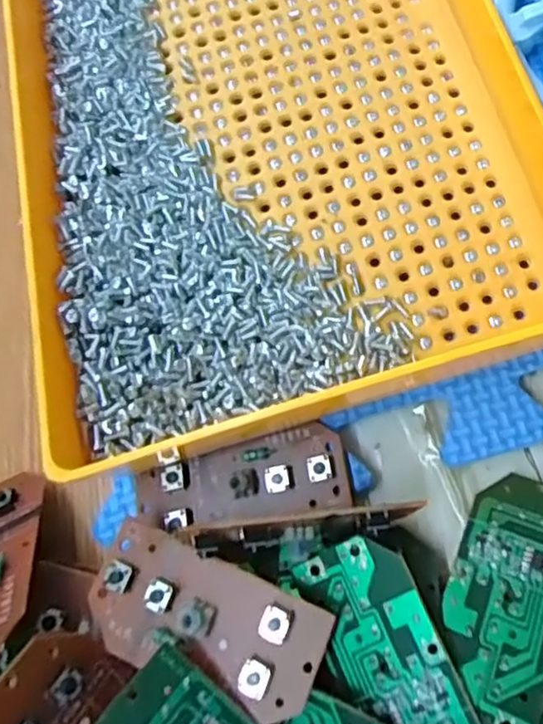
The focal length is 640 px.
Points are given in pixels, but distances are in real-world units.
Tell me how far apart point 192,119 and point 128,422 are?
10.2 cm

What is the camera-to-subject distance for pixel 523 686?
16.2 centimetres

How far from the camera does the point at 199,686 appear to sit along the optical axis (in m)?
0.167

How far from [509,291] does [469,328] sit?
16mm

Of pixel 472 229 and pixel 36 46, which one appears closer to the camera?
pixel 472 229

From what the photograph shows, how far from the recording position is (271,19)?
8.37 inches

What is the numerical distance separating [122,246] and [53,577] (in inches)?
3.63

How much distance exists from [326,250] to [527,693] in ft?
0.407

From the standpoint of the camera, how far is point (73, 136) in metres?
0.206

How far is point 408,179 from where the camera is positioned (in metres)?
0.191

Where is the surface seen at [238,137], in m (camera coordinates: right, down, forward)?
(-0.011, -0.076, 0.206)

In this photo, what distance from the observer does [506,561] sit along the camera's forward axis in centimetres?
17.5

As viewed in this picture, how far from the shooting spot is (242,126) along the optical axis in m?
0.207

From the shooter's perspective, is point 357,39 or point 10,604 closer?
point 10,604

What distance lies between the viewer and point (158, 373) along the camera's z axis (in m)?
0.184

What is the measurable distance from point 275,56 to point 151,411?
125mm

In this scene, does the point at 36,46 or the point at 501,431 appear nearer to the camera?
the point at 501,431

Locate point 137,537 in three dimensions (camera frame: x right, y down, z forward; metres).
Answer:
(-0.033, 0.043, 0.186)

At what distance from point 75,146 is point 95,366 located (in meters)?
0.074

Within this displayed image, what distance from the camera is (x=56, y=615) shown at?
19.1cm

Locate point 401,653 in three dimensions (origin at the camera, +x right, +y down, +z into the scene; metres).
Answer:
(0.033, 0.068, 0.168)
